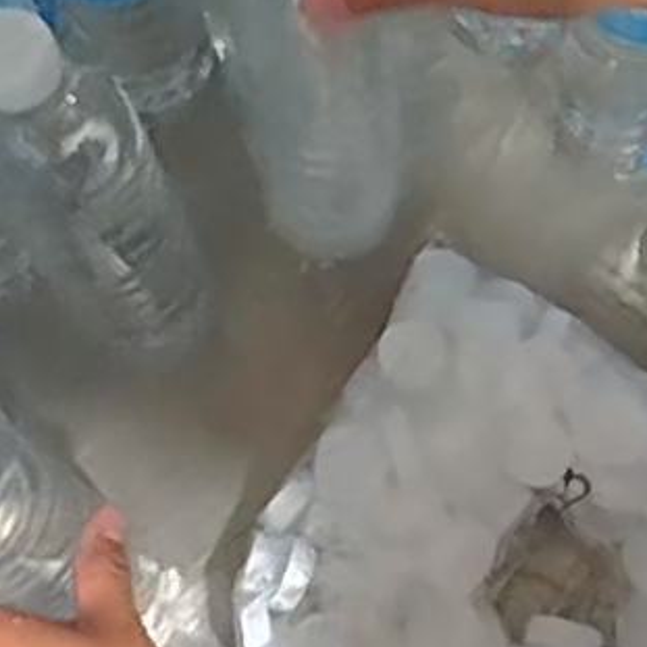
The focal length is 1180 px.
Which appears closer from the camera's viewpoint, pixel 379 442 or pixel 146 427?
pixel 379 442

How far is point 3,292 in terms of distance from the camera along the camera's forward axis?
0.562m

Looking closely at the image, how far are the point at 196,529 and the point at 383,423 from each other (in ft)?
0.383

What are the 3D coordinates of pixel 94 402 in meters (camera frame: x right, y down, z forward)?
(-0.108, 0.038, 0.566)

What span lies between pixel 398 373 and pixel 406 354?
0.010m

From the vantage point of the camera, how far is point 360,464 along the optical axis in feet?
1.578

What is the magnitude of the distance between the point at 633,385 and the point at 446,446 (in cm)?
8.9

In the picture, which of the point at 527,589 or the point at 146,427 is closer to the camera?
the point at 527,589

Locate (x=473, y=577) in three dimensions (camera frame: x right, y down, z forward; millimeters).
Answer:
(61, 104, 472)

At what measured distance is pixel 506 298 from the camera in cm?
52.1

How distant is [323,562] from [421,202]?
0.191 metres

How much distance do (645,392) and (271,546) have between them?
17.3 cm

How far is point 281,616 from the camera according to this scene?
47.2 cm

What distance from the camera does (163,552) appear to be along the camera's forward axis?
0.535m

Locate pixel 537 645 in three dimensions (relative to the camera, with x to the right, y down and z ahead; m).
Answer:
(0.086, 0.131, 0.465)

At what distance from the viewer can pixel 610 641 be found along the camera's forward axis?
477 mm

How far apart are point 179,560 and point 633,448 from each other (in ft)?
0.685

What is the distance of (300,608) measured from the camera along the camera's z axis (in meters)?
0.479

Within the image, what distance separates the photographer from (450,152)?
602mm

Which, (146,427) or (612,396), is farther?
(146,427)

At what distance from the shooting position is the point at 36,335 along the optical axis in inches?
22.27
